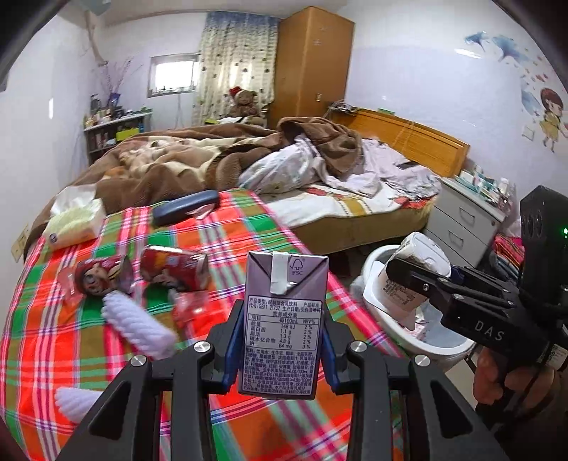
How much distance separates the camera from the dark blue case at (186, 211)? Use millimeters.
378 mm
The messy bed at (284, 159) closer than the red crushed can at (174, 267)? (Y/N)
N
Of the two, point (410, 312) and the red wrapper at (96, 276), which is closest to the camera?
point (410, 312)
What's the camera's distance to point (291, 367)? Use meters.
0.084 m
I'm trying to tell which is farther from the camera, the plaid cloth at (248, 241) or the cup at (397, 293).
the plaid cloth
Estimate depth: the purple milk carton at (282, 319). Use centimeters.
9.2 cm
